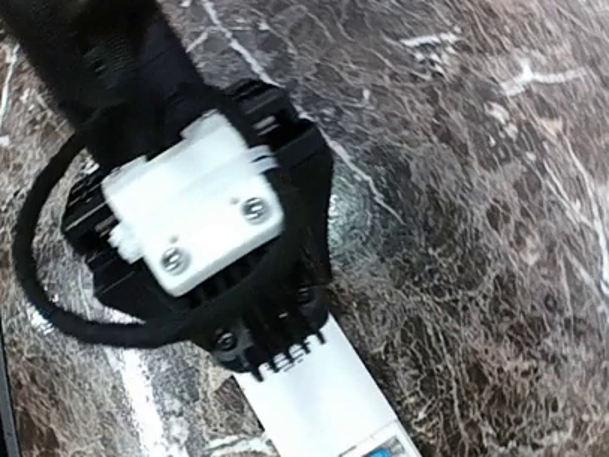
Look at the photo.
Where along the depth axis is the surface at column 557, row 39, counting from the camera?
31.9 cm

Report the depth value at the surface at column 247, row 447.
23.2 cm

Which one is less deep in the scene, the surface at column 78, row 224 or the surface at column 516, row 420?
The surface at column 78, row 224

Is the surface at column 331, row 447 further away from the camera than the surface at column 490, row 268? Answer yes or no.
No

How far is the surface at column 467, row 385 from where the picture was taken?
23.6 cm

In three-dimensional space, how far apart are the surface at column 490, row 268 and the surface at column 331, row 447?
12.3 cm

